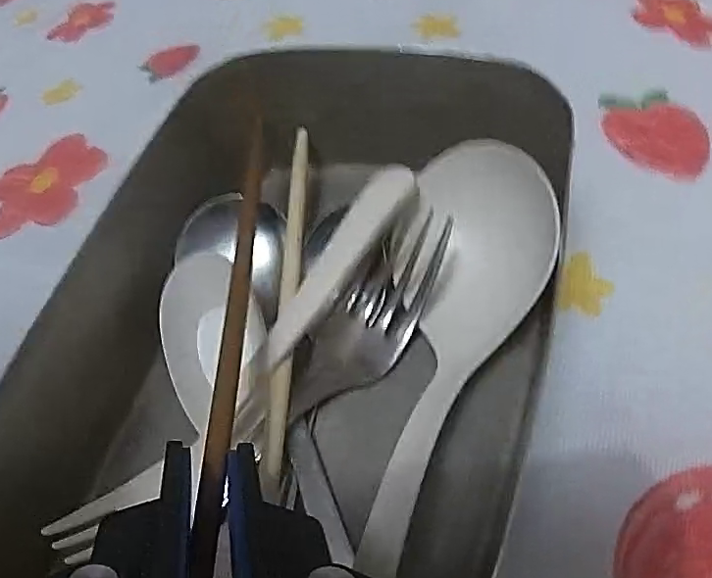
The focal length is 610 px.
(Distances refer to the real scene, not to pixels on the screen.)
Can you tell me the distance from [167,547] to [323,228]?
0.12m

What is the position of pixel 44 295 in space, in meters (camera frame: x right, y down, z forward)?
(-0.123, 0.002, 0.218)

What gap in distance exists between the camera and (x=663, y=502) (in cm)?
14.3

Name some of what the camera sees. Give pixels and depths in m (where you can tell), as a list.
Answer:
- dark brown chopstick (239, 291)
- pale chopstick (289, 292): 0.175 m
- large white spoon (488, 233): 0.172 m
- metal tray (514, 435): 0.160 m
- metal fork (381, 312): 0.178 m

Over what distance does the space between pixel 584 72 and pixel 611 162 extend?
0.06 m

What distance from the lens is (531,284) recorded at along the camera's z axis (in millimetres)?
160

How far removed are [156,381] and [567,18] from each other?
25.9 centimetres

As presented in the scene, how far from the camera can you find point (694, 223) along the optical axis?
193 mm

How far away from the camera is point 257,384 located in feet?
0.53

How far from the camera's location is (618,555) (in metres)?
0.14

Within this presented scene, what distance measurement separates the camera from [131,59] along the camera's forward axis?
31.8 centimetres

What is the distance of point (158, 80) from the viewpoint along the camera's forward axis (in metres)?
0.30

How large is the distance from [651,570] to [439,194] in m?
0.12

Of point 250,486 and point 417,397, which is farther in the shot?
point 417,397

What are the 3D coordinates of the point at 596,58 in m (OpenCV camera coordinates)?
(0.118, -0.105, 0.253)

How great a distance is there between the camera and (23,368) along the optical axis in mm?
134

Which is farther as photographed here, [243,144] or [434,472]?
[243,144]

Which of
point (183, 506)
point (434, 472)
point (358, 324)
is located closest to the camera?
point (183, 506)
